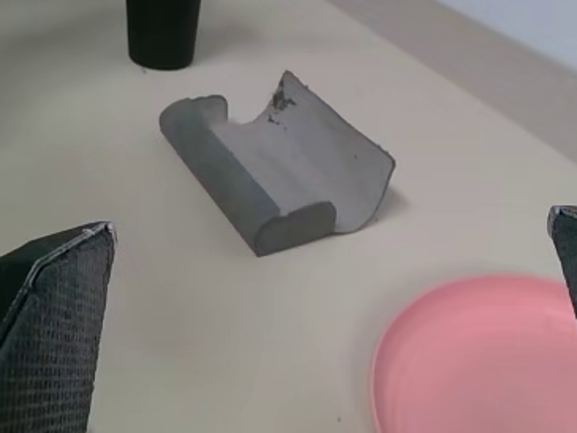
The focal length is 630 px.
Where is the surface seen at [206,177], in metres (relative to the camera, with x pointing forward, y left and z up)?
(0.408, 0.054, 0.026)

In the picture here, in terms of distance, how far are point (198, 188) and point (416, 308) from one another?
164 millimetres

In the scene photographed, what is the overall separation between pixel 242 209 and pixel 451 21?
0.567 metres

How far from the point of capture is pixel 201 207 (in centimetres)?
39.6

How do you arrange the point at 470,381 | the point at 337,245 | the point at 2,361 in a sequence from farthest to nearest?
1. the point at 337,245
2. the point at 470,381
3. the point at 2,361

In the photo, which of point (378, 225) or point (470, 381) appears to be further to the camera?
point (378, 225)

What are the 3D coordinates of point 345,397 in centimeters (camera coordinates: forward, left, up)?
(29.4, -2.6, -8.5)

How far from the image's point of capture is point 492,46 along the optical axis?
76.3 cm

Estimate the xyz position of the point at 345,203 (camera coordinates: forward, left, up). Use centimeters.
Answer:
(42.3, -3.8, 0.9)

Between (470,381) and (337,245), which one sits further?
(337,245)

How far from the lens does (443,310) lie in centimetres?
34.0

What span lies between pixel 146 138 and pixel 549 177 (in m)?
0.317

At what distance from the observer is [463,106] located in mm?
596

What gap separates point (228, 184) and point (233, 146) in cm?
7.8

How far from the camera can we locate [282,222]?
36.7 centimetres

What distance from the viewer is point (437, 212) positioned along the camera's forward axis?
43.2 centimetres

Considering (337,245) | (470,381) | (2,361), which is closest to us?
(2,361)

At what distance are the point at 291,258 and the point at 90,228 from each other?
0.279 m

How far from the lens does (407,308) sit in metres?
0.328

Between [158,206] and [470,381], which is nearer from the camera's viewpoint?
[470,381]

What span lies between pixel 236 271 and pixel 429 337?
0.110m

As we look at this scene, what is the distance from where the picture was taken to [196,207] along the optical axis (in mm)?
395

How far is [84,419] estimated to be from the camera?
85 mm
